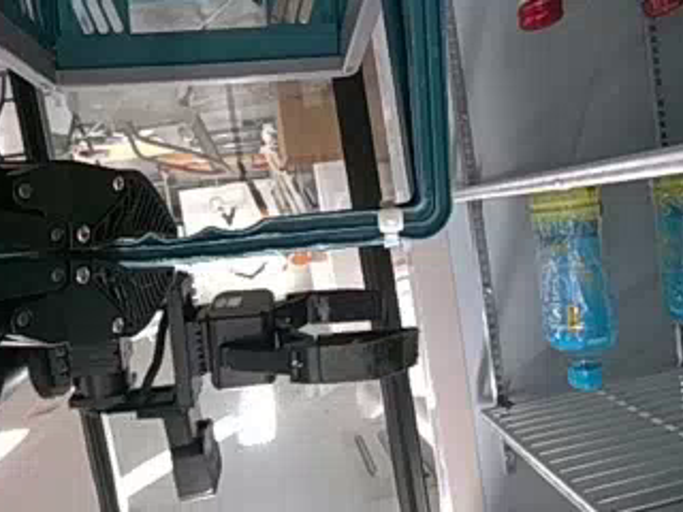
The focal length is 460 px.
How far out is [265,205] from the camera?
709mm

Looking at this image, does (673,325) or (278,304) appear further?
(673,325)

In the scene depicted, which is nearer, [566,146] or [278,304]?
[278,304]

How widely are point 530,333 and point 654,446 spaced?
0.587 feet

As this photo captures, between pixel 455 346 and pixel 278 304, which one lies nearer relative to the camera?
pixel 278 304

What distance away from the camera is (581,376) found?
0.467 meters

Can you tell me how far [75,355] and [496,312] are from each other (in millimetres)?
497

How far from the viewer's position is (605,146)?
0.629m

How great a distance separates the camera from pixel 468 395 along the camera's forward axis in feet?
2.106

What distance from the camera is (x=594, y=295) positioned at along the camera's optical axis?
0.443 meters

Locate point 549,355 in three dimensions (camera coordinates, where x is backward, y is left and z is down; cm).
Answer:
(-63.7, -28.0, 13.4)

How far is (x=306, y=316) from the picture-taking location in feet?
1.244

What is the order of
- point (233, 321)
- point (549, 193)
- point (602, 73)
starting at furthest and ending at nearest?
point (602, 73)
point (549, 193)
point (233, 321)

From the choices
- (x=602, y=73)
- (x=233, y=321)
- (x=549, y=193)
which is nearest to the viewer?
(x=233, y=321)

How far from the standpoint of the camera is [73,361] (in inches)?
12.91

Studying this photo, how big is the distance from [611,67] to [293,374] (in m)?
0.602

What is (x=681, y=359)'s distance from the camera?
2.183 feet

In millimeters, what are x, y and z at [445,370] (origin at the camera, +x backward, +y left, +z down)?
(-637, -140, 155)

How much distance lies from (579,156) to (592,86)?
3.72 inches

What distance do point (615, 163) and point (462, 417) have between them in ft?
1.435

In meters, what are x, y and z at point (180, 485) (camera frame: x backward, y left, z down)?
(-0.350, 0.124, 0.177)

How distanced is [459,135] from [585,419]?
0.399 metres

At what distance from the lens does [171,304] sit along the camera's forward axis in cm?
33.0
